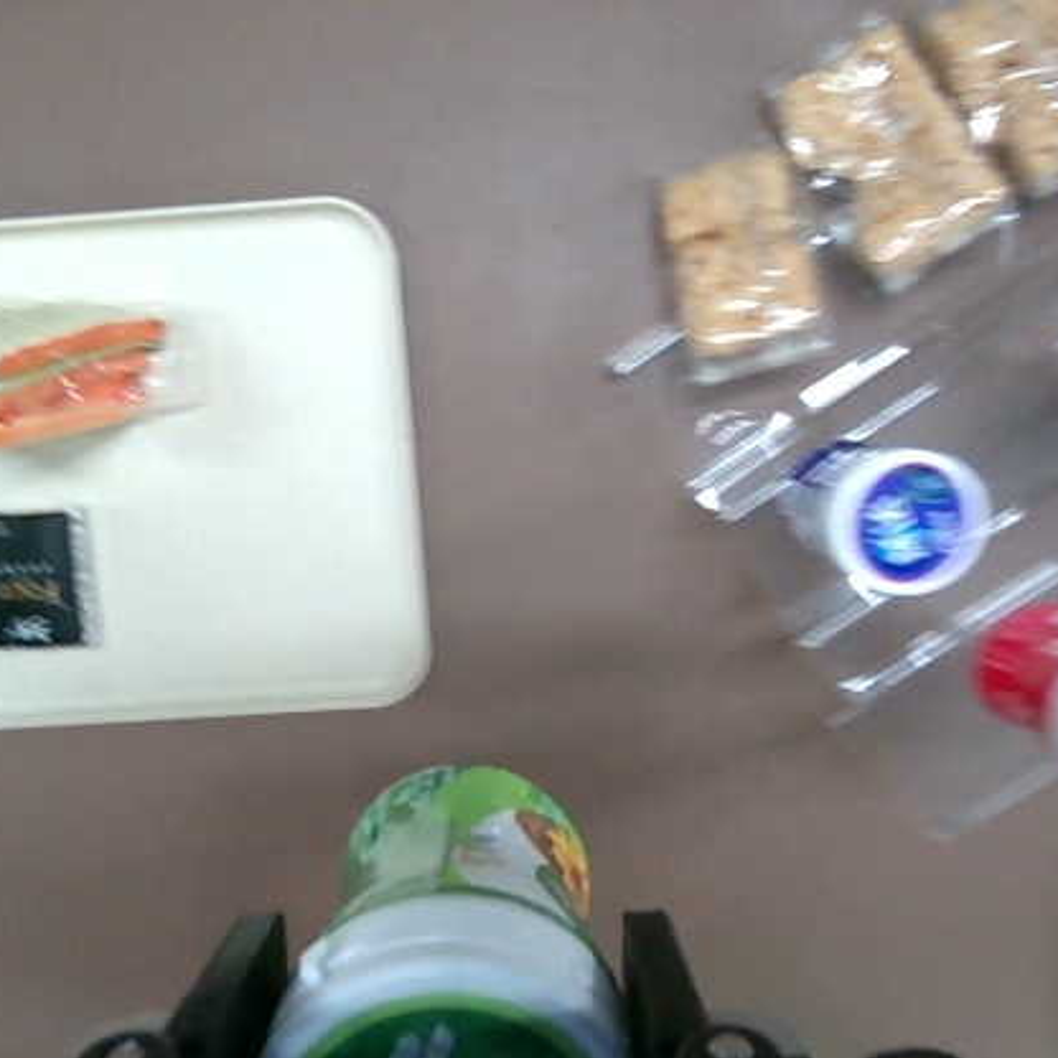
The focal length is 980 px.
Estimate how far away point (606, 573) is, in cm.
53.7
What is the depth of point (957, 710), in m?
0.553
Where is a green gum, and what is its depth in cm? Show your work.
Location: (448, 1021)
Edge pixels: (288, 993), (619, 993)
Span in the image = 619 - 288 = 331 px
Real span ≈ 4.4 cm
Depth = focal length · real span / span in the image = 980 · 4.4 / 331 = 13.0 cm
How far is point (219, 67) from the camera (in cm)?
48.4
